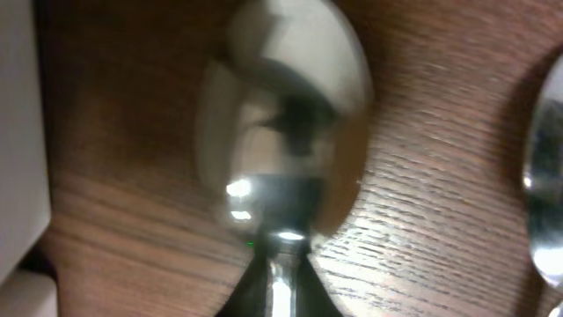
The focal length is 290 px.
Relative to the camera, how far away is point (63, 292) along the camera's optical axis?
0.111 m

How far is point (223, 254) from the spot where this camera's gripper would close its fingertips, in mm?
19

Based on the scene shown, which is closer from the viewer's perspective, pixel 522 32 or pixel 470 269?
pixel 522 32

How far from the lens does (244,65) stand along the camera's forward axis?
0.070 meters

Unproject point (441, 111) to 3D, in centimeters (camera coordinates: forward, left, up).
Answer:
(7.3, -4.2, 1.2)

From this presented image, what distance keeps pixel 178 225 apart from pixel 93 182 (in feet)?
0.098

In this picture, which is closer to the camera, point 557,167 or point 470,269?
point 557,167

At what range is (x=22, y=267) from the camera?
10.7 centimetres

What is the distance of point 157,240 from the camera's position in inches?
3.85

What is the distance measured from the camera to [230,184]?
81 millimetres

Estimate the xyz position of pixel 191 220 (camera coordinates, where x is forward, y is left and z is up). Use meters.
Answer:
(0.093, 0.029, -0.021)

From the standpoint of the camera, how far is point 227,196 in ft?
0.270

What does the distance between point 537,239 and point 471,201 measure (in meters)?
0.018

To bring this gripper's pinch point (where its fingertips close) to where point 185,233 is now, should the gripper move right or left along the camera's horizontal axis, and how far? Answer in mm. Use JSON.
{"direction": "left", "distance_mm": 31}

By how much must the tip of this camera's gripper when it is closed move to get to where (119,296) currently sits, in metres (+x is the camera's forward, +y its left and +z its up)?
(0.015, 0.062, -0.019)

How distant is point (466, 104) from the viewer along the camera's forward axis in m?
0.072

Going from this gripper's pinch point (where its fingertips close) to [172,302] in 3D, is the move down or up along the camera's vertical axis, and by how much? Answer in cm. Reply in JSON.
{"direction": "down", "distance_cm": 2.1}

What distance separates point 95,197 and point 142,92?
0.041 metres

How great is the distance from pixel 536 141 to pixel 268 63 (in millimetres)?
70

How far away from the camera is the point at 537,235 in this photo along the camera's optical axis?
0.249 ft

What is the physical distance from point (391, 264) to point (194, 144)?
0.074 meters

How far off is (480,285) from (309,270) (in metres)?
0.064

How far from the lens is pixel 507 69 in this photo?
0.068 m

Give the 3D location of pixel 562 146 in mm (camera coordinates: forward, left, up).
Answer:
(70, -70, 3)

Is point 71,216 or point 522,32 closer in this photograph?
point 522,32
